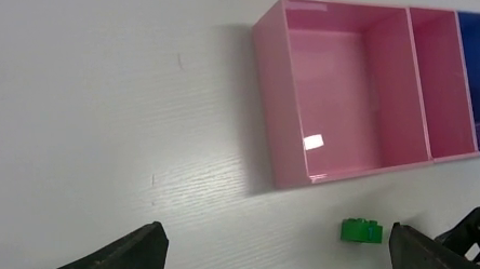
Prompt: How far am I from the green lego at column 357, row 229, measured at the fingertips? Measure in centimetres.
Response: 30.2 cm

